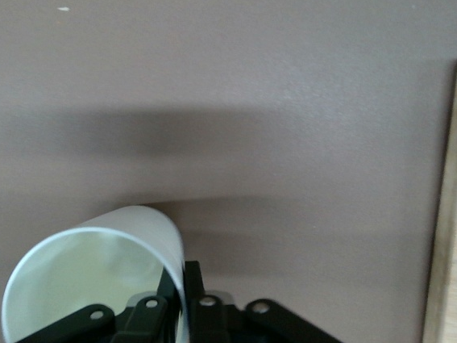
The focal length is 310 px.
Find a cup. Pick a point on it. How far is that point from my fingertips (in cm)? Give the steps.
Where the fingertips would meet: pixel (183, 278), depth ≈ 16.4 cm
Cup: pixel (108, 260), depth ≈ 20.1 cm
Forward = object depth - fingertip depth = 20.1 - 16.4 = 3.7 cm
Right of the fingertips ≈ -5.1 cm
Down from the fingertips ≈ 0.2 cm
Total distance = √(forward² + right² + down²) = √(3.7² + (-5.1)² + 0.2²) = 6.3 cm
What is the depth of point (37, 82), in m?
0.196
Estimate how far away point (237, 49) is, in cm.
18.1
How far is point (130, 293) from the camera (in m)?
0.202
